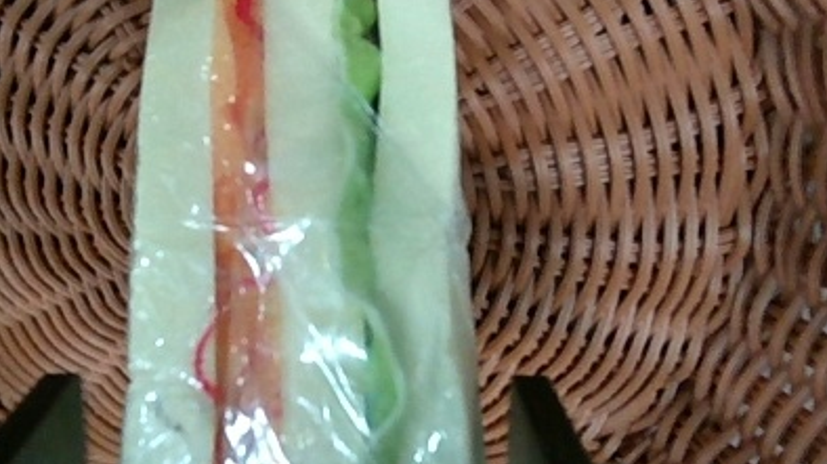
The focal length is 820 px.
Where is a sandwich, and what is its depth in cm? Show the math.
Pixel: (294, 315)
Endpoints: (133, 244), (464, 244)
Apparent size = 464 - 133 = 331 px
Real size ~ 4.9 cm
Distance from the camera = focal length * real size / apparent size = 820 * 4.9 / 331 = 12.1 cm
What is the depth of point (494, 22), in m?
0.17
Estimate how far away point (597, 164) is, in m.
0.17
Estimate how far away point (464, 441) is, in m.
0.11
